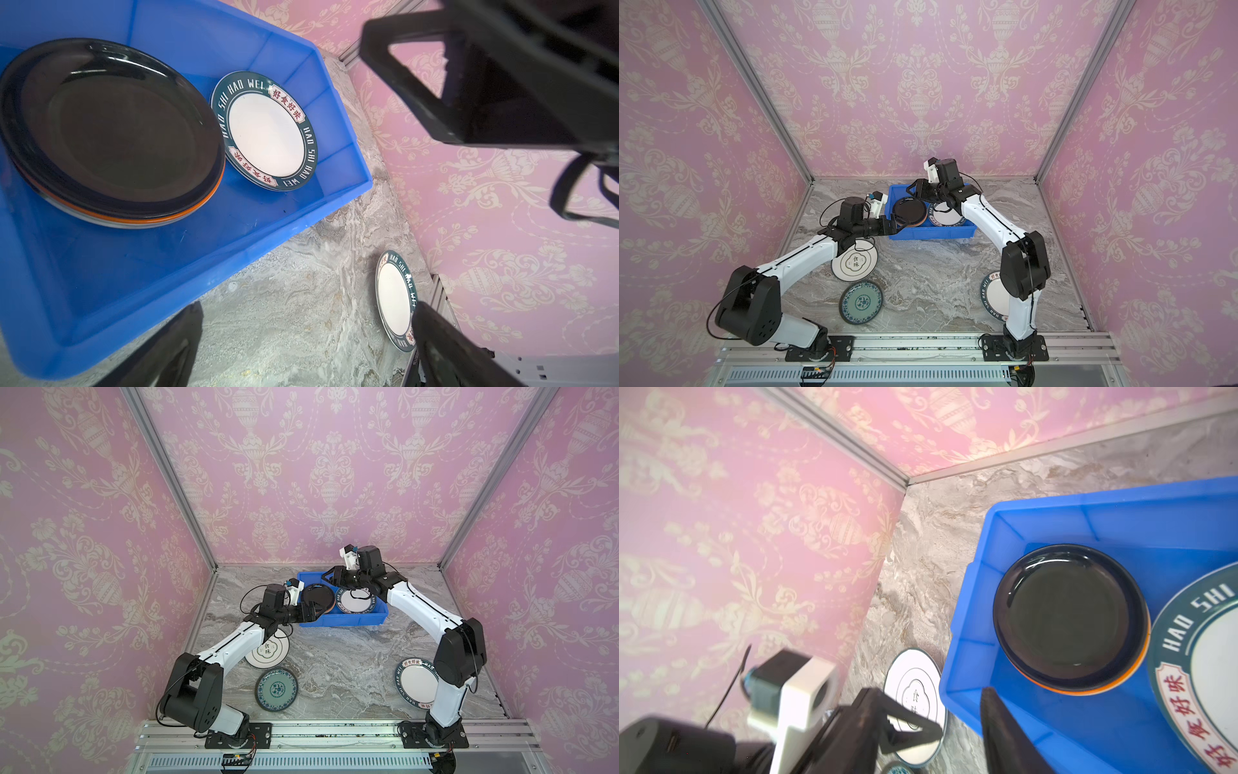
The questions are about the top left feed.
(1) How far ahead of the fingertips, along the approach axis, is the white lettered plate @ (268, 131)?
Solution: 10.9 inches
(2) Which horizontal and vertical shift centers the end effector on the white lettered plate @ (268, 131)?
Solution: left by 2.2 inches, up by 0.5 inches
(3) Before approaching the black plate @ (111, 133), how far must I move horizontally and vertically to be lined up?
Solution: left by 6.3 inches, up by 1.8 inches
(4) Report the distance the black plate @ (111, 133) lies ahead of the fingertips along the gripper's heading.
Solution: 4.7 inches
